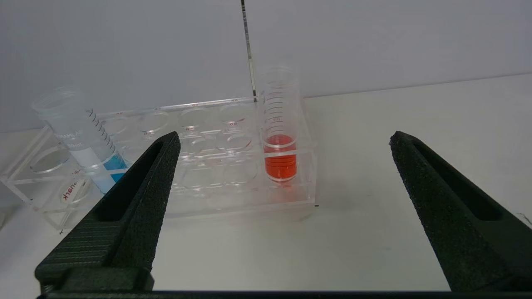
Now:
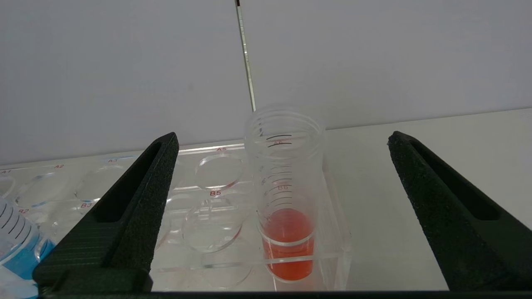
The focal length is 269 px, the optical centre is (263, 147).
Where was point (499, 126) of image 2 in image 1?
[439, 95]
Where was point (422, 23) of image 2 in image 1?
[377, 15]
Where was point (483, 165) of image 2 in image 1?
[423, 122]
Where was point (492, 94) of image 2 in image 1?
[433, 70]
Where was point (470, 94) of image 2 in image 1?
[417, 70]
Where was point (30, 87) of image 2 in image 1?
[75, 63]
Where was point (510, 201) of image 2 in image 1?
[436, 144]
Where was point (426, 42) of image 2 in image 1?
[381, 29]
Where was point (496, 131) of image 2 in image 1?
[436, 98]
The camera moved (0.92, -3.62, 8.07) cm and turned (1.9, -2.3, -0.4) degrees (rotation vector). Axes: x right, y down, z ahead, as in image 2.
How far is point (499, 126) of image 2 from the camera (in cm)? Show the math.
Same point in image 1: (439, 95)
Lens distortion: small
Without the rotation = (439, 95) rotated by (-1.9, 2.3, 0.4) degrees = (454, 104)
Parallax in x = 454 − 499 = -45 px
Pixels from centre = 454 − 263 = 191 px
Depth = (focal length × move right − pixels from centre × move ahead) ÷ parallax = (269 × 0.92 − 191 × 8.07) ÷ (-45) = (247.48 − 1541.37) ÷ (-45) = -1293.89 ÷ (-45) = 28.8 cm
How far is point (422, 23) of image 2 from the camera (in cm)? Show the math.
Same point in image 1: (377, 15)
Lens distortion: small
Without the rotation = (377, 15) rotated by (-1.9, 2.3, 0.4) degrees = (389, 24)
Parallax in x = 389 − 422 = -33 px
Pixels from centre = 389 − 263 = 126 px
Depth = (focal length × move right − pixels from centre × move ahead) ÷ parallax = (269 × 0.92 − 126 × 8.07) ÷ (-33) = (247.48 − 1016.82) ÷ (-33) = -769.34 ÷ (-33) = 23.3 cm
